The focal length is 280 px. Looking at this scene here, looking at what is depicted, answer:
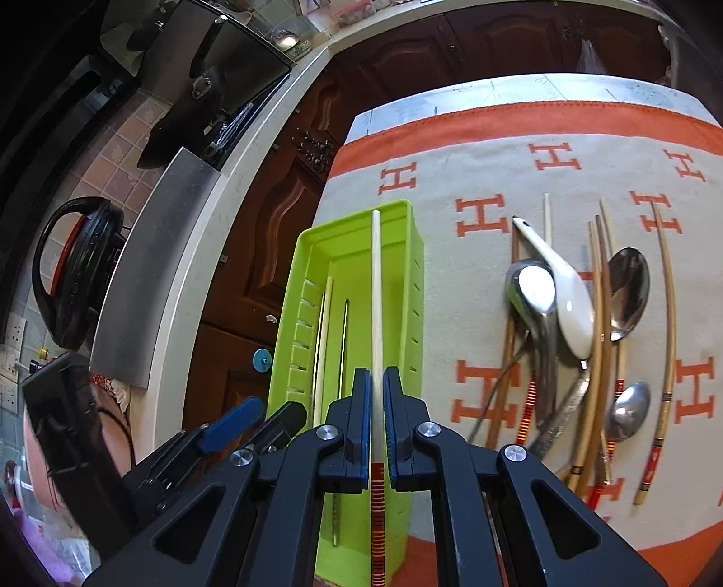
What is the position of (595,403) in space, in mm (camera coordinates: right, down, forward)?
(133, 56, 121)

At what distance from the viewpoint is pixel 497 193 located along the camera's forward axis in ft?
0.727

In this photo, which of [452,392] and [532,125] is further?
[532,125]

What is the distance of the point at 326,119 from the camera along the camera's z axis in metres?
0.558

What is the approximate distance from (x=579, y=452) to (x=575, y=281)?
0.109 meters

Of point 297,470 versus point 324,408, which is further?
point 324,408

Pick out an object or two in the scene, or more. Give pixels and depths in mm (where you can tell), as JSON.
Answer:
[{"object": "cream chopstick", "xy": [376, 289], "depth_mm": 152}, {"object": "white ceramic spoon", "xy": [567, 298], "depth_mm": 142}, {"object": "tray", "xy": [418, 253]}]

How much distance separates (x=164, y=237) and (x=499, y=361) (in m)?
0.422

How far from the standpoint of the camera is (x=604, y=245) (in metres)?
0.140

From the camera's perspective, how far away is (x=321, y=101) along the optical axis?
543 millimetres

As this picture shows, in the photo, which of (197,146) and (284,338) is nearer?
(284,338)

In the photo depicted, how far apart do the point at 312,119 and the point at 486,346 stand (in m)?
0.605

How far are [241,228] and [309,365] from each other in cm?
25.8

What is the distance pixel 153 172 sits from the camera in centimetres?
60.8

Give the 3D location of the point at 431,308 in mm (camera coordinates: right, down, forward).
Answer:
(46, -2, 219)

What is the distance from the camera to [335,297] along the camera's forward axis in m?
0.270

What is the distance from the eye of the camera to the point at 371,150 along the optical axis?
33.6cm

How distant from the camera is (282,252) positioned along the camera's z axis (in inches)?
17.95
